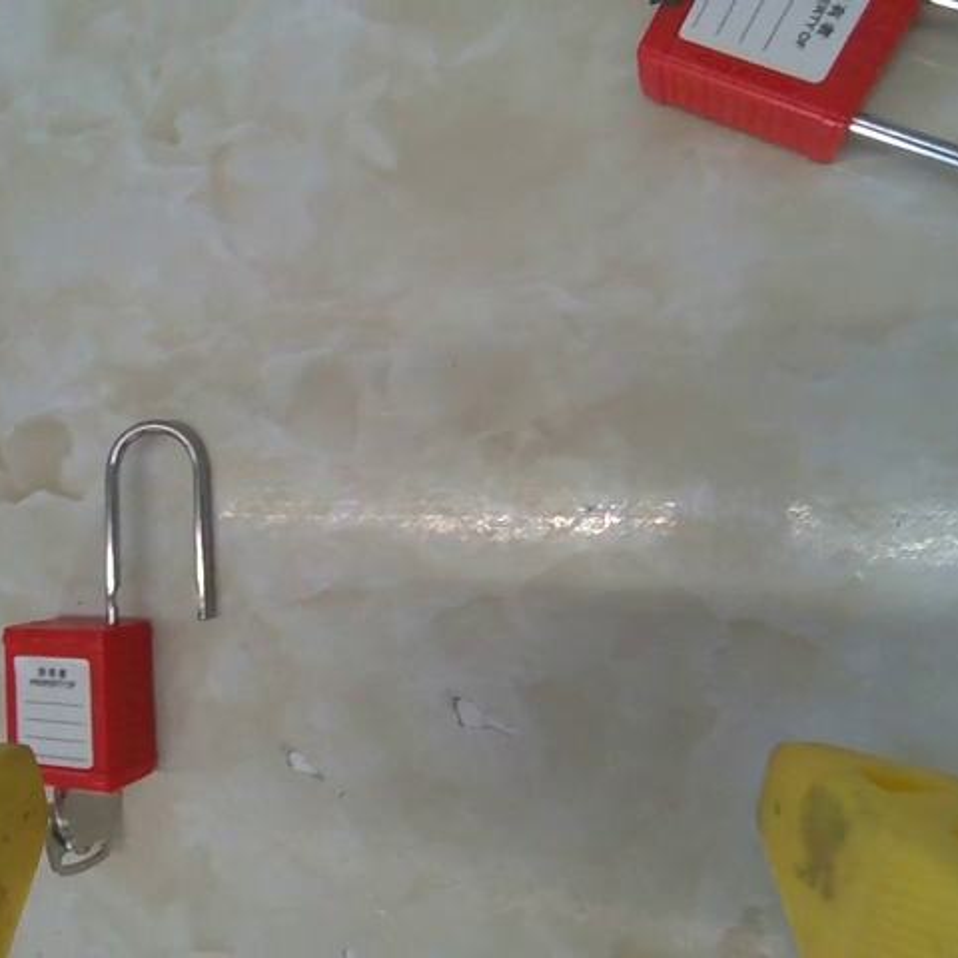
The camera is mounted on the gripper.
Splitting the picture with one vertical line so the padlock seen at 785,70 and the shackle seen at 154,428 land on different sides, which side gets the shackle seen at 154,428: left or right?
left

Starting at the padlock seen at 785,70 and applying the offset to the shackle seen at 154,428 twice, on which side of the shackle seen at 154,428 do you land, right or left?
left

